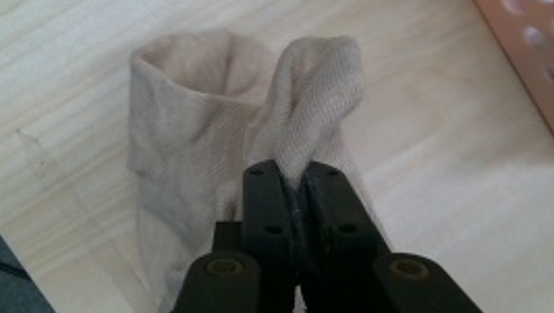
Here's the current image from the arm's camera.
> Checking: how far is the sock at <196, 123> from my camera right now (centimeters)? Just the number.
15.5
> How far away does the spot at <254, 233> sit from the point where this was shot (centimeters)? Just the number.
8.2
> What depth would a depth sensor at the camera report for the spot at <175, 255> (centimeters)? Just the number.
17.3
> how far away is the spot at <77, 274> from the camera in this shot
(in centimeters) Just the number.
17.7
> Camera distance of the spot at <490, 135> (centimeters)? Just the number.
18.9
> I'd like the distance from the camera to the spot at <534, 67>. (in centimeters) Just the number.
17.4
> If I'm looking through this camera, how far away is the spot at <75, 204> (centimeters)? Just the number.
17.4
